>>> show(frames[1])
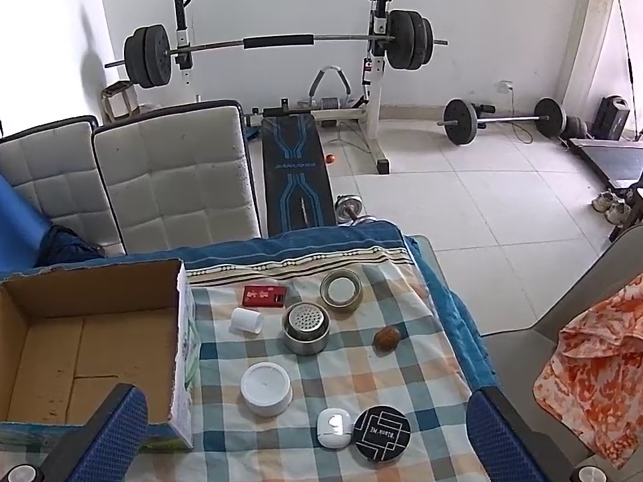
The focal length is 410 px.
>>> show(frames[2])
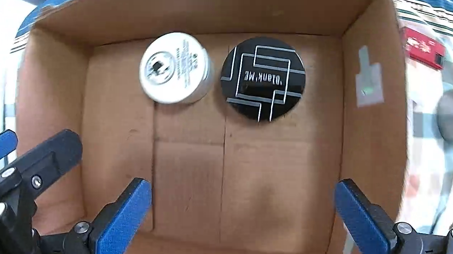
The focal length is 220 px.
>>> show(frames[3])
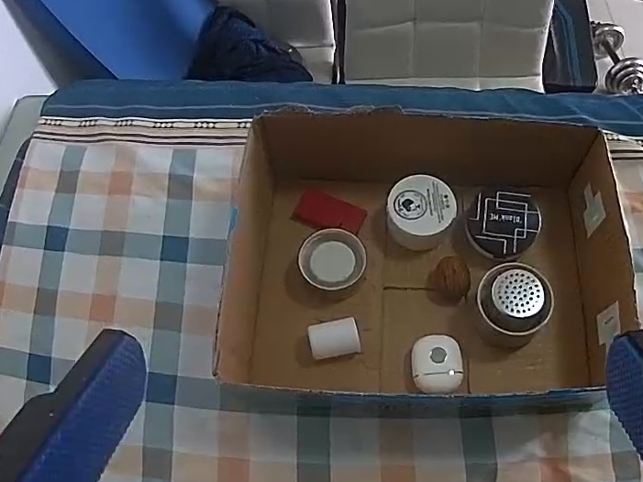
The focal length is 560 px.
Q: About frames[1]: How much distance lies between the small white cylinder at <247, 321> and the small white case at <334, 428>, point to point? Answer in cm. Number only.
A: 21.0
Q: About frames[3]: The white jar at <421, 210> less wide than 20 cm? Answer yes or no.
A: Yes.
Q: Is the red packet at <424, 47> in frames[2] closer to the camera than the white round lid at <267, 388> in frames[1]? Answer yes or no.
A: Yes.
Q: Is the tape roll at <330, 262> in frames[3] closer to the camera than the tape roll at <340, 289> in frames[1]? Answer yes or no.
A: Yes.
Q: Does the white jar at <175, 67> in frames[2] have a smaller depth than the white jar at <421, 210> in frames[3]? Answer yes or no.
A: Yes.
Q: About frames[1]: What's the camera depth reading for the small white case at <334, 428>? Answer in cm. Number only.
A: 50.8
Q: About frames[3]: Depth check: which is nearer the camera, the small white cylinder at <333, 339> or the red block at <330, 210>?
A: small white cylinder
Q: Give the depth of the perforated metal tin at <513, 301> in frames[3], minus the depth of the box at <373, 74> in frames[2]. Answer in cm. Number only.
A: 32.4
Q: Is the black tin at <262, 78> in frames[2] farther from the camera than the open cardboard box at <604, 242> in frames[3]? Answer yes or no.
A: No.
